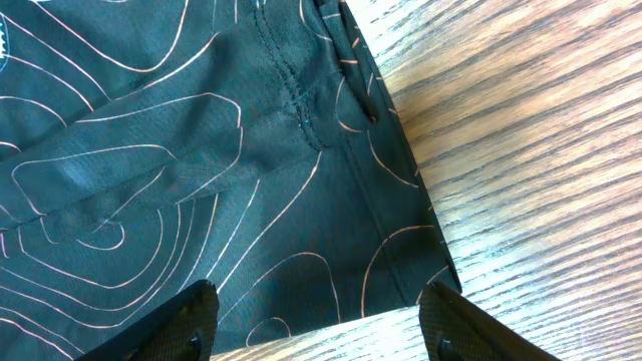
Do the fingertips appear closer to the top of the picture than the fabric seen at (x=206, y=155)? No.
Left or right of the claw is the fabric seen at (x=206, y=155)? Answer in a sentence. To line up with the fabric seen at (x=206, y=155), the gripper must shift left.
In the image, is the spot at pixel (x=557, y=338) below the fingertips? Yes.
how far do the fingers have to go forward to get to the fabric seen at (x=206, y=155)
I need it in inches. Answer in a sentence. The approach depth from the fingertips to the fabric seen at (x=206, y=155) is about 1.9 inches.
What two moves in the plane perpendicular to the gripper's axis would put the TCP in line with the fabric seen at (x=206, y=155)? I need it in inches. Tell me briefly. Go 1.8 inches to the left and 1.0 inches up.
